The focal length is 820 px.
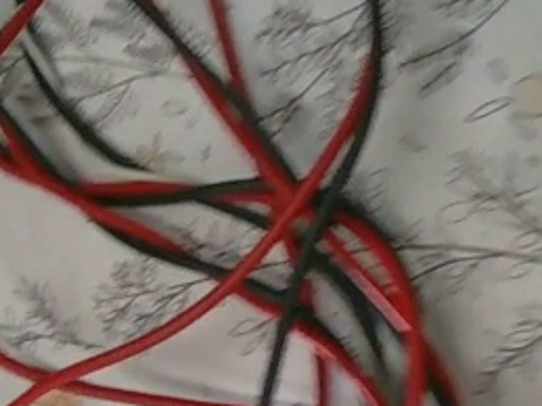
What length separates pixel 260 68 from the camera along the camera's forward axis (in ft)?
0.636

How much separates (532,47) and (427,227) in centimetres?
4.4

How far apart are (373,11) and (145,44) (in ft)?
0.219

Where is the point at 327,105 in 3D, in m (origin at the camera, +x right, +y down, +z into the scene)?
(0.013, -0.022, 0.186)

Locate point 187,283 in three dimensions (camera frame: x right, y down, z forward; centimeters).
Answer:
(-2.0, 2.0, 20.1)

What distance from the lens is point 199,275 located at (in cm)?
20.0

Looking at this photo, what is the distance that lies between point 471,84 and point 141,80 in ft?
0.275

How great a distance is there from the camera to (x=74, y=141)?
0.217m

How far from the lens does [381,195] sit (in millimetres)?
180

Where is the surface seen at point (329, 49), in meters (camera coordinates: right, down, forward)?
(0.014, -0.035, 0.186)

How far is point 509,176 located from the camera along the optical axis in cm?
16.8

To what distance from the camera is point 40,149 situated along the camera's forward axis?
0.726 ft

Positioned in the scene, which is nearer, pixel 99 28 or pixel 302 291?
pixel 302 291

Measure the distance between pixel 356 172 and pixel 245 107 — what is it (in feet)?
0.098

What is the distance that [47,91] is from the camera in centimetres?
21.7

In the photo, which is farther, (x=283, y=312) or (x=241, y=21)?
(x=241, y=21)

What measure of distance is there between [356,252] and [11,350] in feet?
0.336

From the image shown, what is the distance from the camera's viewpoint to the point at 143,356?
0.206 m

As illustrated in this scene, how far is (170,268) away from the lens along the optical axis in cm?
20.3

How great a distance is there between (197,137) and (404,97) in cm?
5.3
